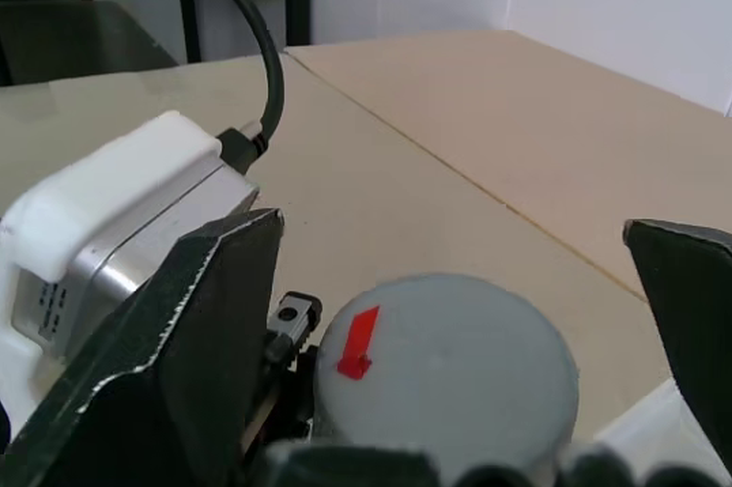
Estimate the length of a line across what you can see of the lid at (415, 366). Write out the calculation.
True size ~ 4.7 cm
Opposite edges: (324, 335), (576, 421)
Size in the image = sqrt((576 - 324)**2 + (421 - 335)**2) = 266 px
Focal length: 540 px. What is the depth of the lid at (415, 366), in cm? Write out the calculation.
Distance from the camera = focal length * true size / size in the image = 540 * 4.7 / 266 = 9.5 cm
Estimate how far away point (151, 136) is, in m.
0.122
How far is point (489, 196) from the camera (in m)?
0.442
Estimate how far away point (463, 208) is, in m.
0.424
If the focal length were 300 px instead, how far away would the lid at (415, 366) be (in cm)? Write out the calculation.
Distance from the camera = focal length * true size / size in the image = 300 * 4.7 / 266 = 5.3 cm
